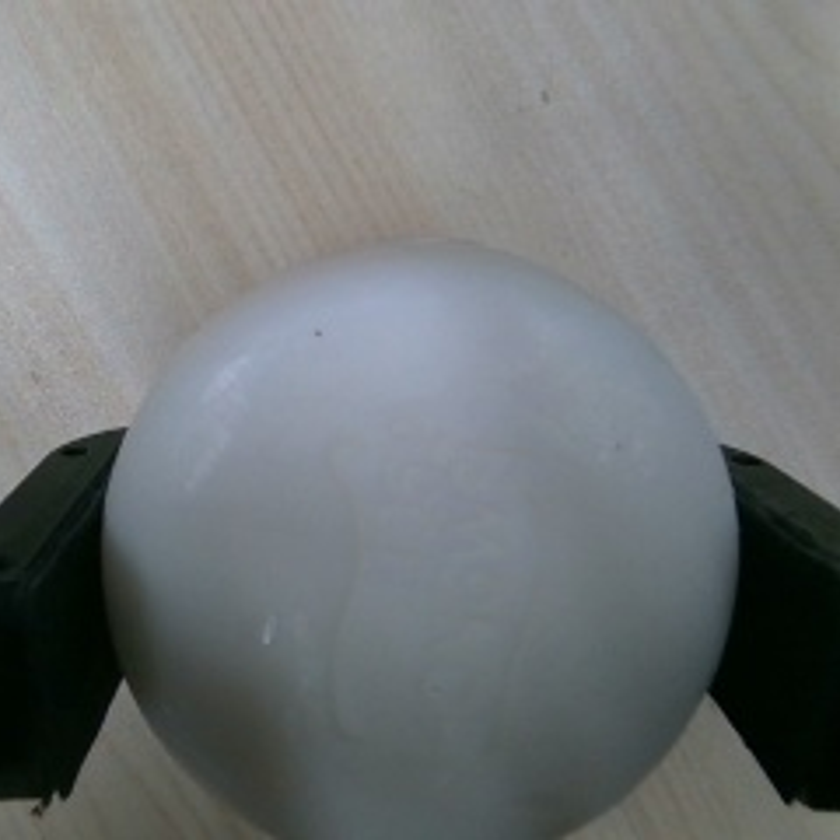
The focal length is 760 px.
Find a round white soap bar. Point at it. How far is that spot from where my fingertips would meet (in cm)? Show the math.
Where the fingertips would meet: at (380, 463), depth ~ 11.2 cm
Round white soap bar: at (421, 502), depth ~ 6.7 cm
Forward = object depth - fingertip depth = 6.7 - 11.2 = -4.5 cm
Right of the fingertips ~ 0.0 cm
Down from the fingertips ~ 0.1 cm
Total distance = sqrt(forward**2 + right**2 + down**2) = sqrt((-4.5)**2 + 0.0**2 + 0.1**2) = 4.5 cm
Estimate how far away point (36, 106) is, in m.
0.120
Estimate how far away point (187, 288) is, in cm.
12.4
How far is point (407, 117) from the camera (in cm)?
11.9
